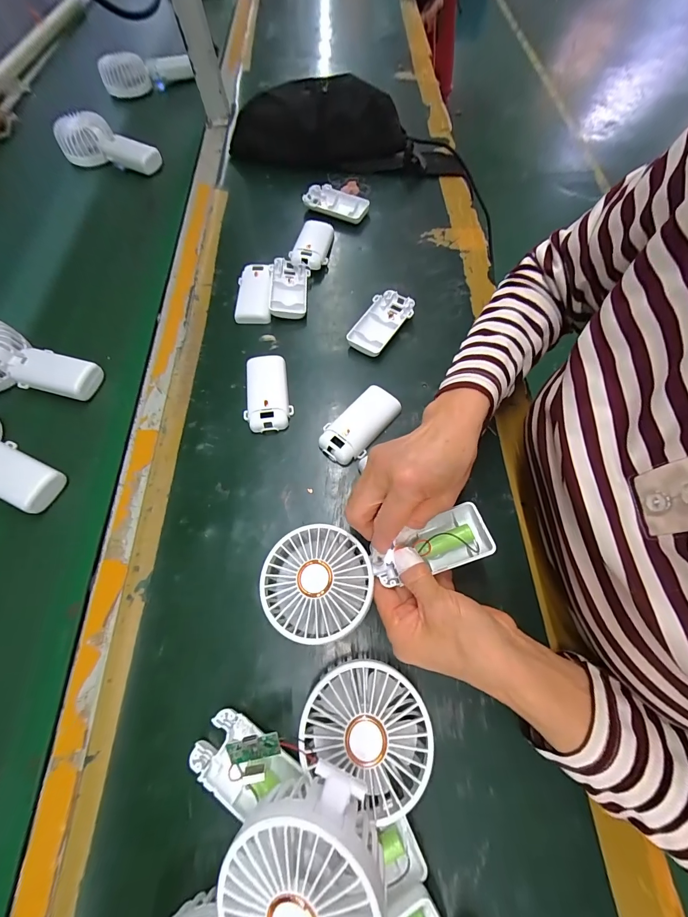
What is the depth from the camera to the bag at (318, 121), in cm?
55.0
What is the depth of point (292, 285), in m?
0.43
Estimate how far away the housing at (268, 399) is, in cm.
38.2
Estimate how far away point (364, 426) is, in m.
0.35
